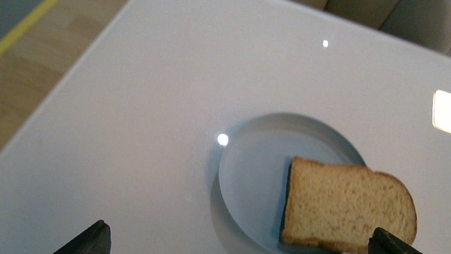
Which of left or right would make the claim 'the bread located at (344, 206) isn't on the gripper's ___' a lie, judging by the camera view? right
With the gripper at the image centre, which of its sides is more likely to bump the bread located at (344, 206), right or left? right
